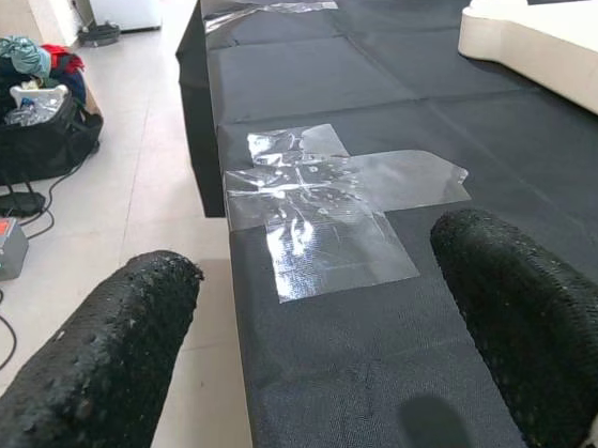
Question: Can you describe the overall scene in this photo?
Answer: Two dark, rough-textured gripper fingers reach over the edge of a dark-covered surface that has clear, shiny film lying on it. To the left is a pale tiled floor with a dark bag full of items and some cables. A cream-coloured object sits on the surface at the upper right.

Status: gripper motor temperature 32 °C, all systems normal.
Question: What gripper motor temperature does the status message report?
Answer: The reported gripper motor temperature is 32 °C.

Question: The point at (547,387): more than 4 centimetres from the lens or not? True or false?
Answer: True.

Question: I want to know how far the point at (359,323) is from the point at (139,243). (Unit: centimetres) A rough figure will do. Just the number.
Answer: 133

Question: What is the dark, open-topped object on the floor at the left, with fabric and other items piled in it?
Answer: It looks like a black bag stuffed with assorted items.

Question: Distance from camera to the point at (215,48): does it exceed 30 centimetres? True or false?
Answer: True.

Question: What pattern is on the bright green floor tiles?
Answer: The floor tiles are pale and plain, not green.

